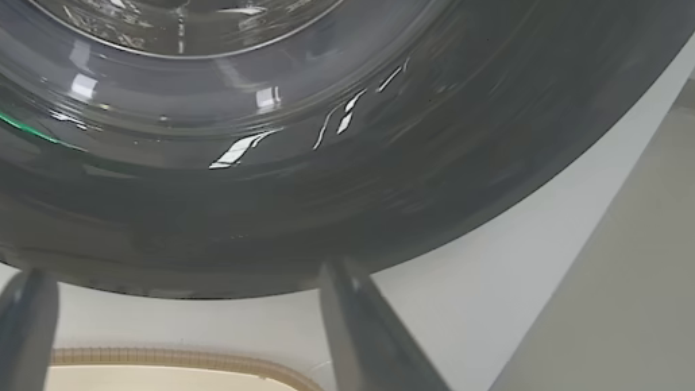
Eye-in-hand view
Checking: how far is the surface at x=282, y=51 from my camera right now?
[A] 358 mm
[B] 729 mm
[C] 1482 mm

[A]

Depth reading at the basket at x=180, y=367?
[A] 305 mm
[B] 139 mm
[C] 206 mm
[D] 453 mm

[D]

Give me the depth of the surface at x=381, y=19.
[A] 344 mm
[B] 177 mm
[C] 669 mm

[A]

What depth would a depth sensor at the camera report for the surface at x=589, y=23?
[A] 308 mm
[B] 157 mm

[A]

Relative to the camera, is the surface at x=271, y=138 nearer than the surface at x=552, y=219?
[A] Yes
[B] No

[A]

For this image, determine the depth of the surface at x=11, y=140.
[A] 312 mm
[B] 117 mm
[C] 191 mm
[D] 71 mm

[A]

